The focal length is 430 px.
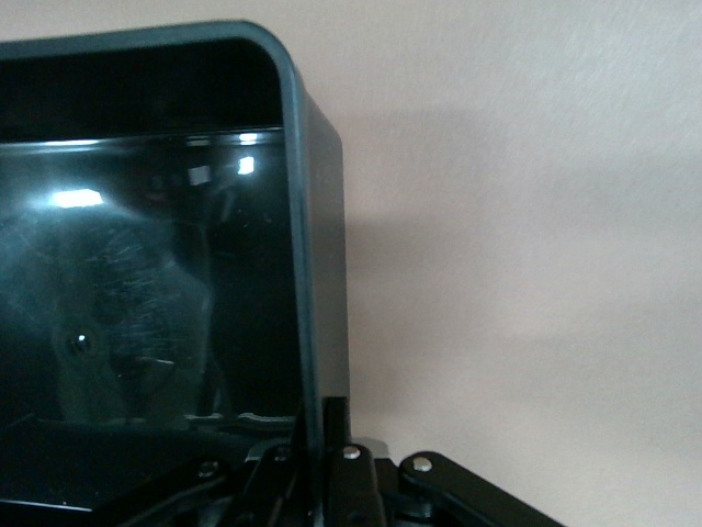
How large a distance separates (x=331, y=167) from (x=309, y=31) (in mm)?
86

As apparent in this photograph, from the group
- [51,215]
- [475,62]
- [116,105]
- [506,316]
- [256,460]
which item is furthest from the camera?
[51,215]

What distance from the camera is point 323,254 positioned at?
12.6 cm

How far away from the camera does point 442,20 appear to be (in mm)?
185

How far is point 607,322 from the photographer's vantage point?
199mm

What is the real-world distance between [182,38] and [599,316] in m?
0.201

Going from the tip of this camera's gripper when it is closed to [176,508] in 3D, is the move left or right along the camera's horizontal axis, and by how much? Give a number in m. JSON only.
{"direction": "left", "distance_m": 0.030}

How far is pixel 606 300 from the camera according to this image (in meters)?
0.197

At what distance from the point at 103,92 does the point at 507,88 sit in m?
0.158

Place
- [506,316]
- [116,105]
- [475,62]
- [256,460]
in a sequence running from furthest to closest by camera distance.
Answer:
[506,316] > [475,62] > [116,105] > [256,460]

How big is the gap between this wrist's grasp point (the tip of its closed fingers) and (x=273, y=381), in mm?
71

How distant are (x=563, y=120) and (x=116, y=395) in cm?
27.5

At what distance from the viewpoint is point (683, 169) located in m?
0.179

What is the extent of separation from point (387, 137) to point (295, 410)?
0.485 feet

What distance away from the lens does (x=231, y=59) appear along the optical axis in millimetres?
104

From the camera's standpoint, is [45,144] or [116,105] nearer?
[116,105]

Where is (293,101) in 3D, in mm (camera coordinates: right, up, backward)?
(-14, 37, -95)

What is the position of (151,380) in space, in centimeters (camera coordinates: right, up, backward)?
(-11.4, -6.5, -23.8)

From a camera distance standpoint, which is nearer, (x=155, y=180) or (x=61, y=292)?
(x=155, y=180)

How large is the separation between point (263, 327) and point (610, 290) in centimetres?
16.9

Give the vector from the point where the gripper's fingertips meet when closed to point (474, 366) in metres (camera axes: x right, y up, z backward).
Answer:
(0.072, 0.008, -0.053)

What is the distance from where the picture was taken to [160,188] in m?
0.215

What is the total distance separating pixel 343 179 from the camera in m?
0.206

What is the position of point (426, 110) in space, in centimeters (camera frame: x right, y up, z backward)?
(3.3, 7.1, -19.5)

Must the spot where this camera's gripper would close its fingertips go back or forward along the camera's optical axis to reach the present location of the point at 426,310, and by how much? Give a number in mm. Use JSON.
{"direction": "forward", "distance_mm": 51}

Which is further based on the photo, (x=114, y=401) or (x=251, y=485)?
(x=114, y=401)

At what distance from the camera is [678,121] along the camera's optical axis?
0.176 meters
